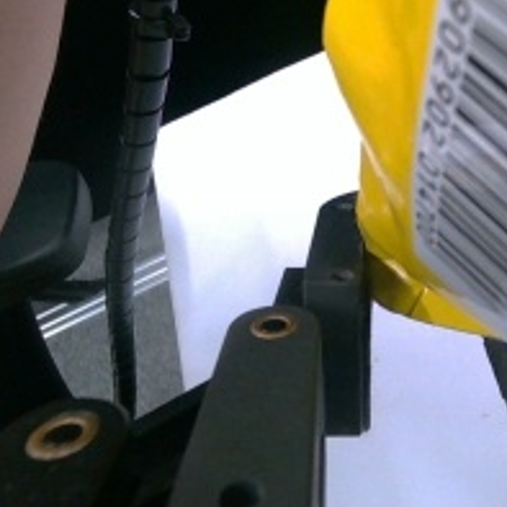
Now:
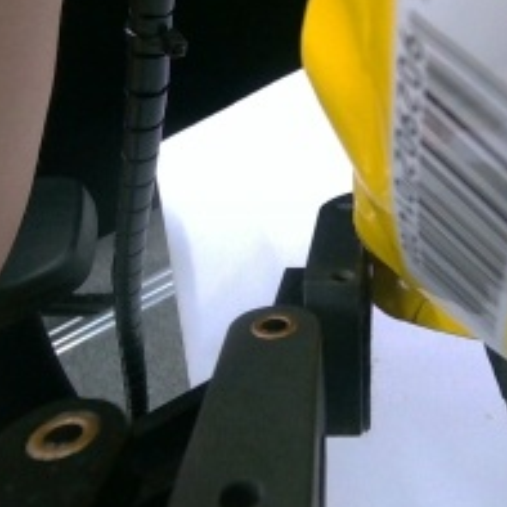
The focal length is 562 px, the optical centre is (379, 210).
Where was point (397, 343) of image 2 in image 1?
[394, 341]
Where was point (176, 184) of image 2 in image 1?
[172, 173]
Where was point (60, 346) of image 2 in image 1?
[45, 331]
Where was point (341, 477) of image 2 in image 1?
[339, 478]
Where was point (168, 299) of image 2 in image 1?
[158, 286]
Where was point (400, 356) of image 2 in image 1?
[397, 354]
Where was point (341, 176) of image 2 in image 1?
[341, 169]
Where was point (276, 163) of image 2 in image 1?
[275, 154]
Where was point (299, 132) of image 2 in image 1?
[299, 123]
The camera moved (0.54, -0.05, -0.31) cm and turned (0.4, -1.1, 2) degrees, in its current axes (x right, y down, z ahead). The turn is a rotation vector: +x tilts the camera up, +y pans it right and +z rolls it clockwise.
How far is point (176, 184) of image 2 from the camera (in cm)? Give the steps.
Match in image 1: (172, 173)
Lens distortion: small
With the camera's turn undone = (172, 173) rotated by (-0.4, 1.1, -2) degrees = (183, 184)
Parallax in x = 183 − 176 = 7 px, too small to triangulate
Depth by eye ≈ 36.7 cm
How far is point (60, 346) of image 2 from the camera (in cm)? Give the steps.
Match in image 1: (45, 331)
Lens distortion: small
With the camera's turn undone = (45, 331) rotated by (-0.4, 1.1, -2) degrees = (63, 345)
Parallax in x = 63 − 60 = 3 px, too small to triangulate
Depth by eye ≈ 120.4 cm
